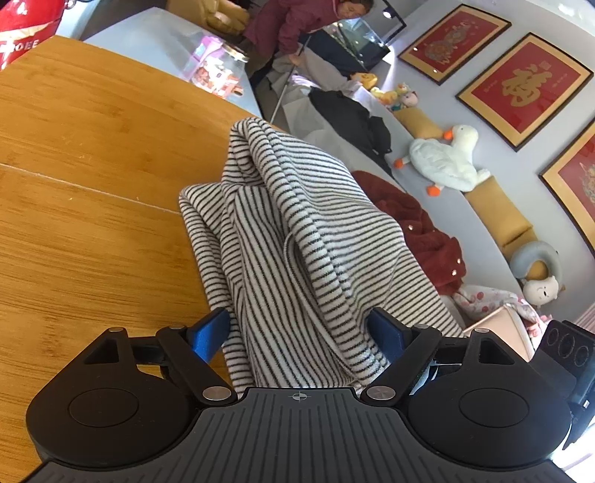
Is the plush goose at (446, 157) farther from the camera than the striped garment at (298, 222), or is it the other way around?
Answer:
plush goose
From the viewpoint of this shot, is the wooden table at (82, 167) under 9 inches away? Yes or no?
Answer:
Yes.
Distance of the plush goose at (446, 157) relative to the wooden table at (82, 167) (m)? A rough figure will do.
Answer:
1.73
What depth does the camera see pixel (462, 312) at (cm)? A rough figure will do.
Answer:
82
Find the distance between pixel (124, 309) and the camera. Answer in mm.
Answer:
124
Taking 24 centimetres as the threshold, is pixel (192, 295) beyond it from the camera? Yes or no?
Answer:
No.
